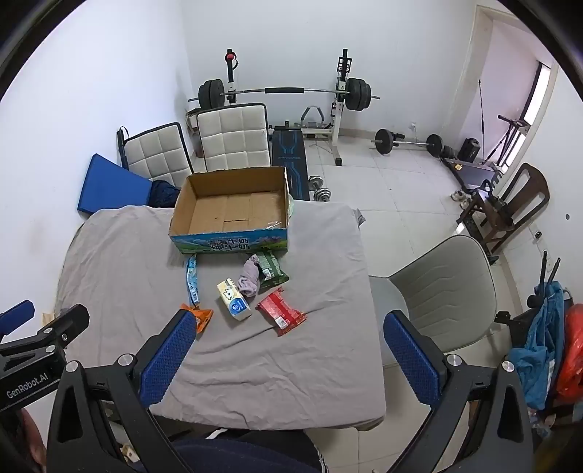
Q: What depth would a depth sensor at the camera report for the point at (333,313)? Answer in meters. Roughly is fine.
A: approximately 0.5 m
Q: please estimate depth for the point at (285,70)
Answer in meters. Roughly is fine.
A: approximately 1.6 m
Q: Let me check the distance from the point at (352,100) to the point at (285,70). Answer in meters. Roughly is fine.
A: approximately 0.7 m
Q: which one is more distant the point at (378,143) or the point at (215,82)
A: the point at (378,143)
